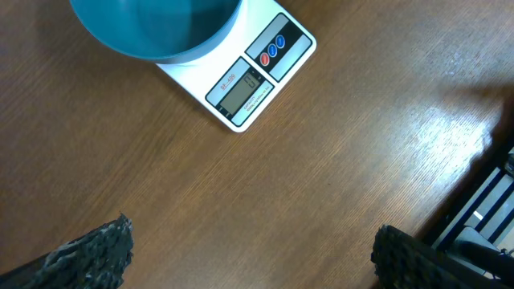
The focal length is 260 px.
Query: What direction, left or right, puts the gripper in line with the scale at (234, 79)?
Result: left
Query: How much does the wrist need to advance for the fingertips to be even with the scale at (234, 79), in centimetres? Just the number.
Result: 24.6
